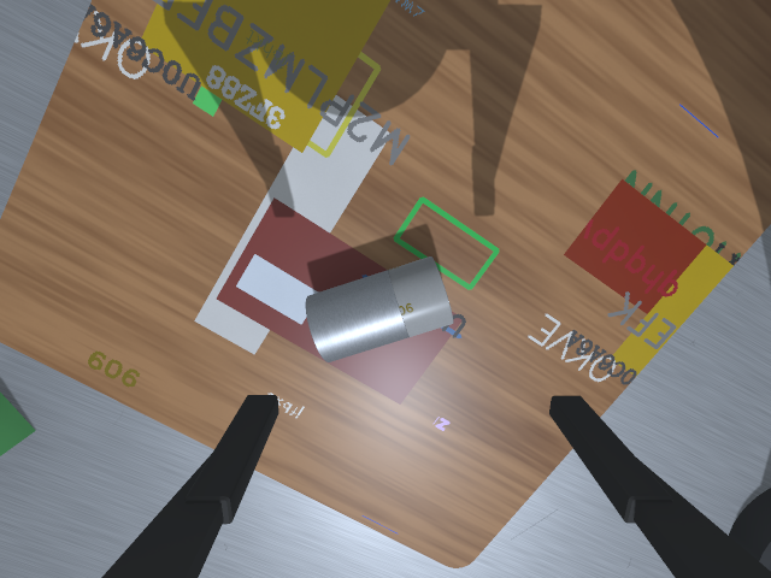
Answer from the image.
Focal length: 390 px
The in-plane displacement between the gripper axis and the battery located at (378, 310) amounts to 1 cm left and 1 cm up.
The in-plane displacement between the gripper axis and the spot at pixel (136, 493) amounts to 15 cm left and 11 cm down.
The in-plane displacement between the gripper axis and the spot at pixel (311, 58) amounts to 4 cm left and 12 cm up.
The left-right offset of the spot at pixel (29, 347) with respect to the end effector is 19 cm left.
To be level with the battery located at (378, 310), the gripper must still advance 5 cm.
